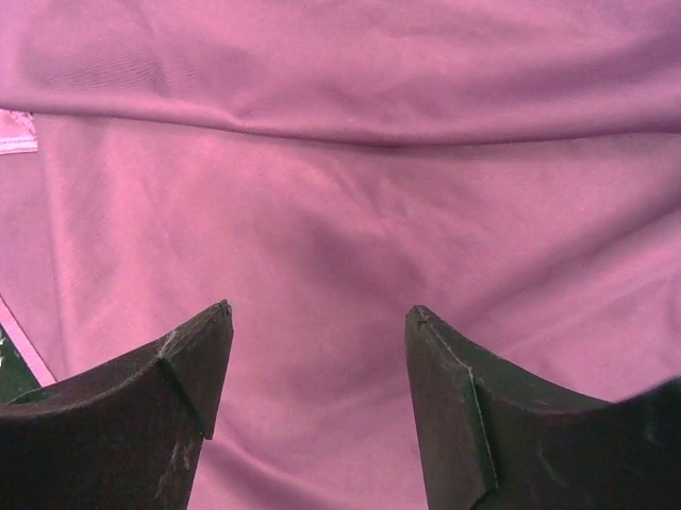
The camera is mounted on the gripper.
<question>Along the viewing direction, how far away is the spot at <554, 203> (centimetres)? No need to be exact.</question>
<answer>18 centimetres from the camera.</answer>
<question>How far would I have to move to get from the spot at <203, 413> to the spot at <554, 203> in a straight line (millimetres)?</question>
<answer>Straight line: 145 millimetres.</answer>
